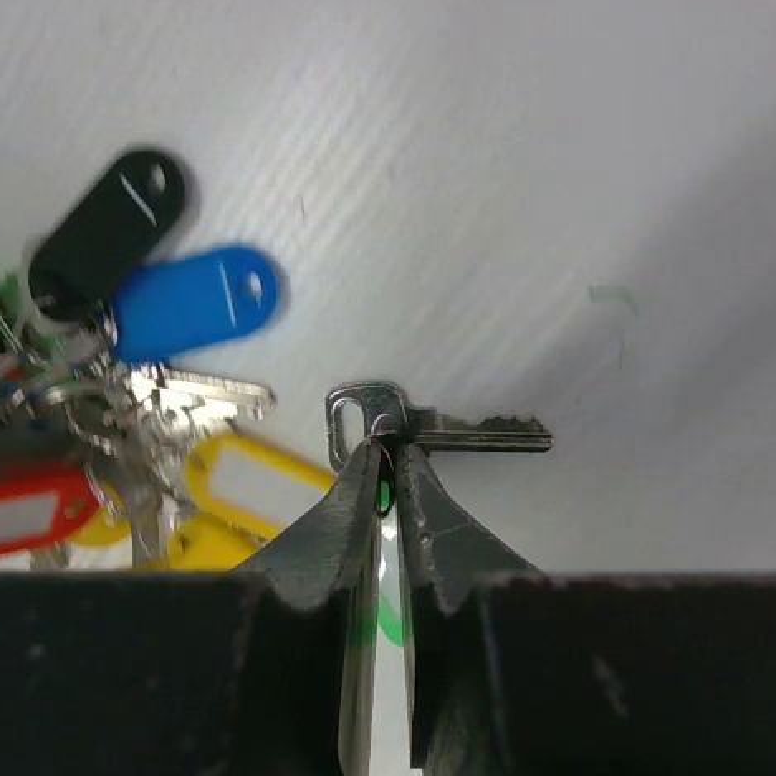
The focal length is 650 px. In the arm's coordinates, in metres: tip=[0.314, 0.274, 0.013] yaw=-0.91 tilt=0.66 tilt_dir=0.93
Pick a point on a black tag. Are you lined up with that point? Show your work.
Black tag: pixel (134, 204)
Where the gripper would land if it went straight down: (392, 451)
Offset right in the picture ~ -0.058 m
Offset up in the picture ~ 0.057 m
Picture right, in the arm's axes = (cos(yaw), sin(yaw)) = (cos(-0.91), sin(-0.91)) = (0.614, -0.790)
Picture up, in the arm's axes = (-sin(yaw), cos(yaw)) = (0.790, 0.614)
Move = offset right * picture right + offset up * picture up = -0.058 * (0.614, -0.790) + 0.057 * (0.790, 0.614) = (0.009, 0.081) m
New position = tip + move = (0.314, 0.274) + (0.009, 0.081) = (0.323, 0.355) m
Distance to move = sqrt(0.009**2 + 0.081**2) = 0.081 m
Lined up (within 0.02 m)? 0.081 >= 0.02, so no
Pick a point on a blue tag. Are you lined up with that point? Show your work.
Blue tag: pixel (219, 295)
Where the gripper would land if it went straight down: (392, 451)
Offset right in the picture ~ -0.038 m
Offset up in the picture ~ 0.037 m
Picture right, in the arm's axes = (cos(yaw), sin(yaw)) = (cos(-0.91), sin(-0.91)) = (0.614, -0.790)
Picture up, in the arm's axes = (-sin(yaw), cos(yaw)) = (0.790, 0.614)
Move = offset right * picture right + offset up * picture up = -0.038 * (0.614, -0.790) + 0.037 * (0.790, 0.614) = (0.006, 0.053) m
New position = tip + move = (0.314, 0.274) + (0.006, 0.053) = (0.320, 0.327) m
Distance to move = sqrt(0.006**2 + 0.053**2) = 0.053 m
Lined up (within 0.02 m)? 0.053 >= 0.02, so no
